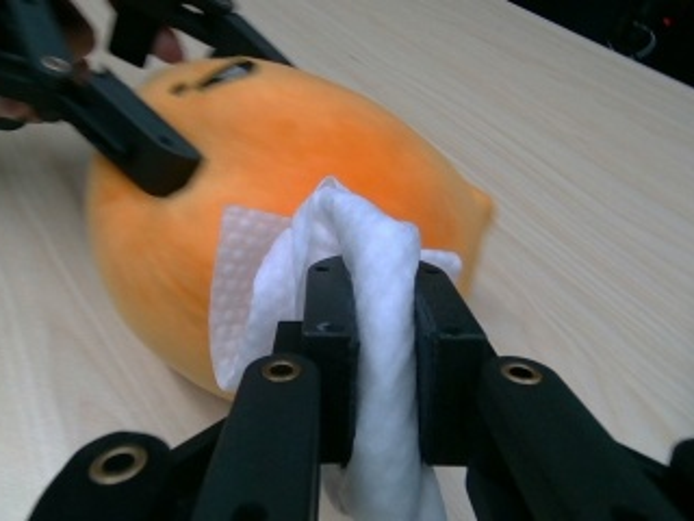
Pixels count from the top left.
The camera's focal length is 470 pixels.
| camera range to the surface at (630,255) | 27 cm |
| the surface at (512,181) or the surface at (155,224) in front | the surface at (155,224) |
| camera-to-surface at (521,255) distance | 26 cm |
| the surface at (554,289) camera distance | 25 cm |
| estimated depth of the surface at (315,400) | 6 cm |
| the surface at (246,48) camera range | 20 cm |
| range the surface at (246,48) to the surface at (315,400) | 19 cm |
